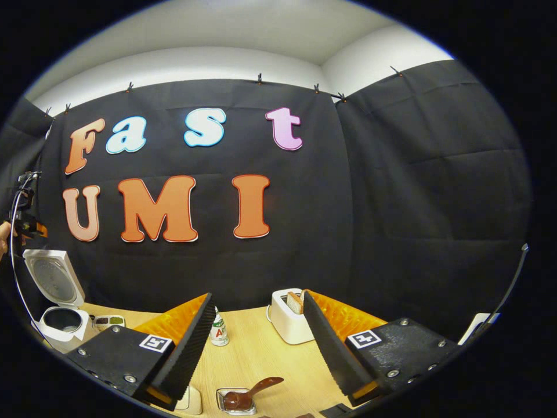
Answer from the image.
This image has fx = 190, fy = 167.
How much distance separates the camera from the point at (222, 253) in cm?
74.4 centimetres
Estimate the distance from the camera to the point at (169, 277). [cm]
65.8 centimetres
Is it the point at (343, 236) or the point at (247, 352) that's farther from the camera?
the point at (343, 236)
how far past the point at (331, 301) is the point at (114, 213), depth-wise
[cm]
45.2 centimetres
